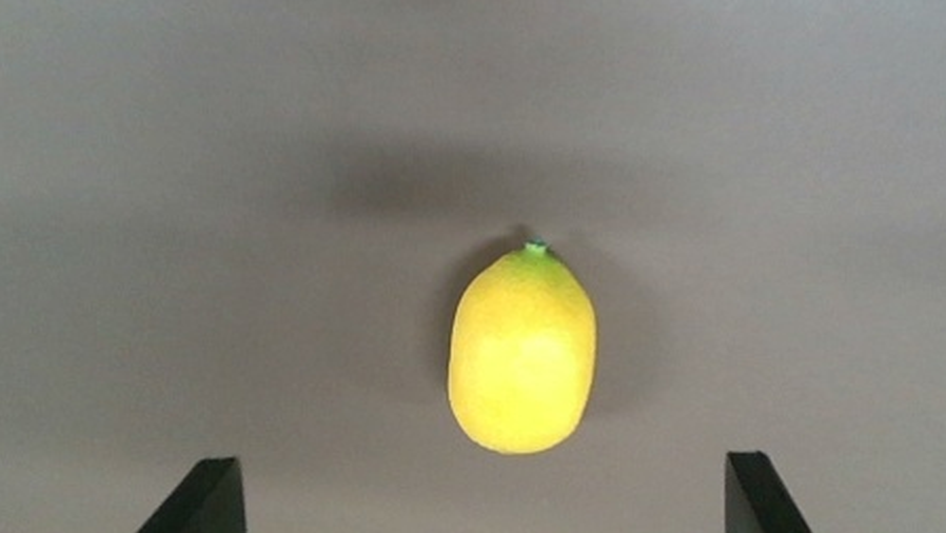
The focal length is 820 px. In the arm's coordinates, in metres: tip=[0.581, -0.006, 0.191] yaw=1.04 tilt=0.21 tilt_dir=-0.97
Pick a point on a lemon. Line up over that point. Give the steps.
Lemon: pixel (521, 350)
Spot straight below the gripper: (550, 172)
Offset right in the picture ≈ -0.008 m
Offset up in the picture ≈ -0.055 m
Picture right, in the arm's axes = (cos(yaw), sin(yaw)) = (cos(1.04), sin(1.04)) = (0.506, 0.862)
Picture up, in the arm's axes = (-sin(yaw), cos(yaw)) = (-0.862, 0.506)
Move = offset right × picture right + offset up × picture up = -0.008 × (0.506, 0.862) + (-0.055) × (-0.862, 0.506) = (0.043, -0.035) m
Goal = tip + move = (0.581, -0.006) + (0.043, -0.035) = (0.624, -0.041) m
Length of the move = √(0.043² + (-0.035)²) = 0.055 m
Lined up to begin with (within 0.02 m)? 0.055 ≥ 0.02, so no
